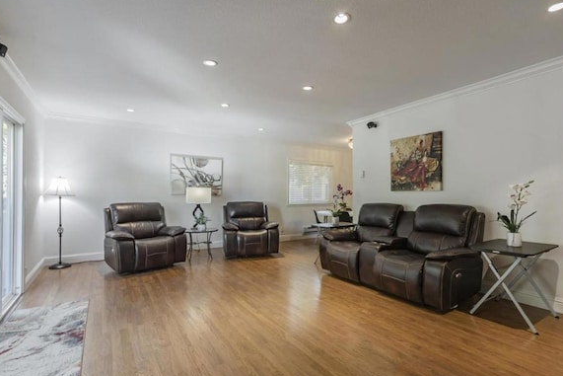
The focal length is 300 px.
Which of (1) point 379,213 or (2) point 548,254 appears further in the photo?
(1) point 379,213

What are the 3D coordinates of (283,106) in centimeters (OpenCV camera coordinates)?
(4, -121, 442)

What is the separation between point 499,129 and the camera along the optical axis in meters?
3.27

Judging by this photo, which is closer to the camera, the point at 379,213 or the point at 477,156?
the point at 477,156

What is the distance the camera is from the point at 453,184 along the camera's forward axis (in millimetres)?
3730

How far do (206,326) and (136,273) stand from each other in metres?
2.25

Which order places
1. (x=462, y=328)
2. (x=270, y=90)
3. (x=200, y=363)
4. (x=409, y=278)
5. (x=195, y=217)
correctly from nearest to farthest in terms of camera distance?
(x=200, y=363) < (x=462, y=328) < (x=409, y=278) < (x=270, y=90) < (x=195, y=217)

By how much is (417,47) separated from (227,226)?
13.2ft

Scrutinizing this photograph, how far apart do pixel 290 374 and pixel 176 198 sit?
4.68m

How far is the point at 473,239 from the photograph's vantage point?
10.4 feet

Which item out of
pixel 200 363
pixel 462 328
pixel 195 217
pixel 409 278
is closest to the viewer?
pixel 200 363

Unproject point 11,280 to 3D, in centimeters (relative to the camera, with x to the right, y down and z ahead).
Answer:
(-297, 102, 342)

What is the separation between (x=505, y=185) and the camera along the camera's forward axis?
3.22 m

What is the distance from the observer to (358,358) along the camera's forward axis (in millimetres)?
2111

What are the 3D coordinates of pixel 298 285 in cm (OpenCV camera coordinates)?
(22, 124, 379)

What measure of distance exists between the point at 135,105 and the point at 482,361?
16.2ft

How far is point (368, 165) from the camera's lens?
4.95 m

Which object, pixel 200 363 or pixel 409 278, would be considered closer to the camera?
pixel 200 363

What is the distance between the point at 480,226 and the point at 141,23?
3738 mm

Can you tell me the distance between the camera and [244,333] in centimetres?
253

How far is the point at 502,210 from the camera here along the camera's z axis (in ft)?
10.6

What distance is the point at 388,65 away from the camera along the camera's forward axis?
2969 millimetres

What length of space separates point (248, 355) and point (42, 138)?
15.8ft
